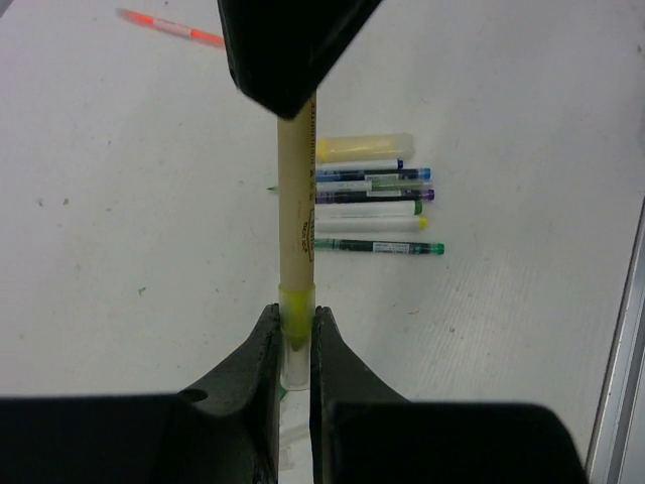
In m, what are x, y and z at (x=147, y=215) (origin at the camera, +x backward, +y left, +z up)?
(-0.364, 0.169, 0.028)

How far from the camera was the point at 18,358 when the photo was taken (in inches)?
13.33

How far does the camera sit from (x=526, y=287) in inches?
12.35

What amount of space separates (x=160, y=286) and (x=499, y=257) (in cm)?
29.0

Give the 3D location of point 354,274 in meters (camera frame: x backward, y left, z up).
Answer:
(-0.331, -0.021, -0.025)

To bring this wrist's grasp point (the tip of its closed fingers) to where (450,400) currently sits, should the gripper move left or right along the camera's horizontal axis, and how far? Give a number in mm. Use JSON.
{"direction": "right", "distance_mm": 19}

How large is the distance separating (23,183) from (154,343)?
22.1 cm

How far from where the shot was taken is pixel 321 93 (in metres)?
0.382

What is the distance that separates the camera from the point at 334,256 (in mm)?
337

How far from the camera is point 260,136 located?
0.375 metres

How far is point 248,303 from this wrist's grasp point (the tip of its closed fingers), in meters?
0.195

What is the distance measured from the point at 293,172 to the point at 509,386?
268mm

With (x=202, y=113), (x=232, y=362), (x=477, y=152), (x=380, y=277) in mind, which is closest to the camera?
(x=232, y=362)

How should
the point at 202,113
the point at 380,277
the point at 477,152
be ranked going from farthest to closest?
1. the point at 202,113
2. the point at 477,152
3. the point at 380,277

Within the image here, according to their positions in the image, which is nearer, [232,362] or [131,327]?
[232,362]

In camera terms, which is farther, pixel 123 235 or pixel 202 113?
pixel 202 113

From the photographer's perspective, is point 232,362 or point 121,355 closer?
point 232,362

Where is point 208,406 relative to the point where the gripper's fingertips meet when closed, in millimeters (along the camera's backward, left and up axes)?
(87, 11, -1)

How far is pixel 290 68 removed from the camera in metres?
0.068

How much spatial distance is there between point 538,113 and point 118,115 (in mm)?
409

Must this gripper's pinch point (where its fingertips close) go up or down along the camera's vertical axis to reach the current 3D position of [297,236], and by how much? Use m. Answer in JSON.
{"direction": "up", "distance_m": 0.027}

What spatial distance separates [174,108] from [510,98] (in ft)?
1.067

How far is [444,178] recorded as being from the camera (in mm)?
345

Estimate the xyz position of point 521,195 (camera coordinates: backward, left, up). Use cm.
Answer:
(-33.5, -16.5, 4.3)

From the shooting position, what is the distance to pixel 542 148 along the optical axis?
1.129 feet

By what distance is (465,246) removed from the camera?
1.075 feet

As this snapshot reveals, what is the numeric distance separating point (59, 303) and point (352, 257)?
0.265 metres
